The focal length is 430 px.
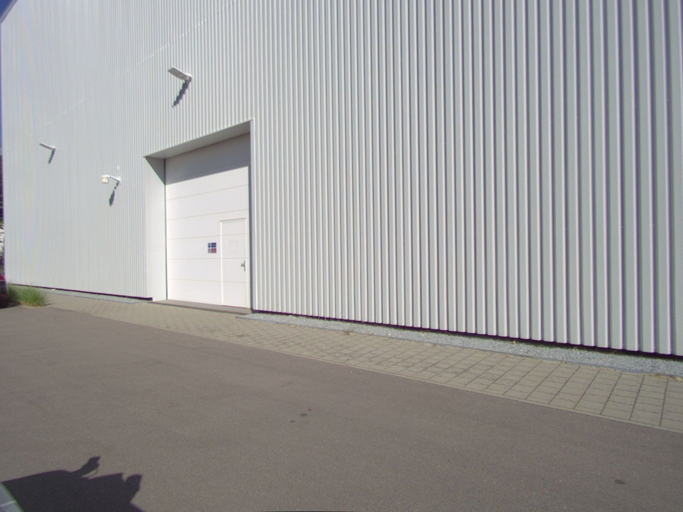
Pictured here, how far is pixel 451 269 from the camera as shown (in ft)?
22.1

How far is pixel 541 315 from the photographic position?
5928 millimetres

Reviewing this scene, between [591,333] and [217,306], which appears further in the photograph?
[217,306]

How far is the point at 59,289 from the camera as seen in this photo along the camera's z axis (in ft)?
56.7

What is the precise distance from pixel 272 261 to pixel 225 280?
271cm

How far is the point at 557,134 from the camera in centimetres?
589

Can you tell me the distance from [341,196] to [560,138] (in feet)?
12.0

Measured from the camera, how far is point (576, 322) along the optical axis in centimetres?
572

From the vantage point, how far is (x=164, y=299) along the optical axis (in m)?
13.0

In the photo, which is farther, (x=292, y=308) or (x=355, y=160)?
(x=292, y=308)

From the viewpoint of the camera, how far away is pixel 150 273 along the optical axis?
1272cm

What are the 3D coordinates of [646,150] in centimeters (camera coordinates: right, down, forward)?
(354, -119, 523)

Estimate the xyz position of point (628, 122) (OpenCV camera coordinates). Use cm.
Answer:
(340, -154, 532)

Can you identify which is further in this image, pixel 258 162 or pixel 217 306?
pixel 217 306

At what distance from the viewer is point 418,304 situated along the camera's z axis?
703 centimetres

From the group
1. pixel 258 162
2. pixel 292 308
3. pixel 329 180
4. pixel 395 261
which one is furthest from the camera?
pixel 258 162

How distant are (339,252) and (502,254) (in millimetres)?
2948

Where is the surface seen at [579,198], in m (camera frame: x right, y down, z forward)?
(3.02, -0.72, 5.67)

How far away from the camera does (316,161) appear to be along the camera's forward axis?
836cm

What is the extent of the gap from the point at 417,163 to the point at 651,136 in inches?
117

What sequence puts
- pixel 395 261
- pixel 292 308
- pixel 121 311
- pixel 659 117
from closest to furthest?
1. pixel 659 117
2. pixel 395 261
3. pixel 292 308
4. pixel 121 311

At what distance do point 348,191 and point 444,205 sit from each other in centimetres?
190

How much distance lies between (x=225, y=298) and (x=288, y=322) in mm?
3515
